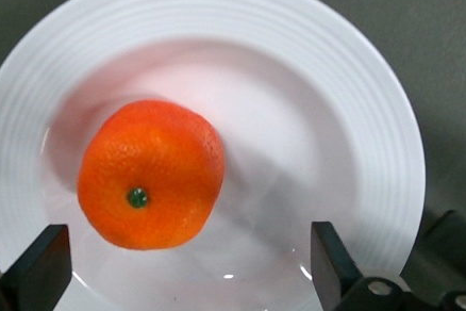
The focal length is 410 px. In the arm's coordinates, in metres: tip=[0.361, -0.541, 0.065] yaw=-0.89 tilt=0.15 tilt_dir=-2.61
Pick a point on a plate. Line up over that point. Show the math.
Plate: at (308, 108)
Going straight down, the gripper lands at: (196, 221)
Gap right in the image ≈ 0.053 m
Gap up in the image ≈ 0.045 m
Image right, in the arm's axes = (cos(yaw), sin(yaw)) = (cos(-0.89), sin(-0.89)) = (0.629, -0.777)
Image up, in the arm's axes = (-sin(yaw), cos(yaw)) = (0.777, 0.629)
Move = gap right × image right + gap up × image up = 0.053 × (0.629, -0.777) + 0.045 × (0.777, 0.629) = (0.068, -0.013) m
Target = tip + move = (0.361, -0.541) + (0.068, -0.013) = (0.429, -0.554) m
Distance to move = √(0.068² + (-0.013)²) = 0.069 m
Lined up to begin with (within 0.02 m)? 0.069 ≥ 0.02, so no
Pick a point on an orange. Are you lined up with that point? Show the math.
Orange: at (152, 169)
Going straight down, the gripper lands at: (196, 221)
Gap right in the image ≈ -0.018 m
Gap up in the image ≈ 0.027 m
Image right, in the arm's axes = (cos(yaw), sin(yaw)) = (cos(-0.89), sin(-0.89)) = (0.629, -0.777)
Image up, in the arm's axes = (-sin(yaw), cos(yaw)) = (0.777, 0.629)
Move = gap right × image right + gap up × image up = -0.018 × (0.629, -0.777) + 0.027 × (0.777, 0.629) = (0.010, 0.031) m
Target = tip + move = (0.361, -0.541) + (0.010, 0.031) = (0.371, -0.510) m
Distance to move = √(0.010² + 0.031²) = 0.033 m
Lined up (within 0.02 m)? 0.033 ≥ 0.02, so no
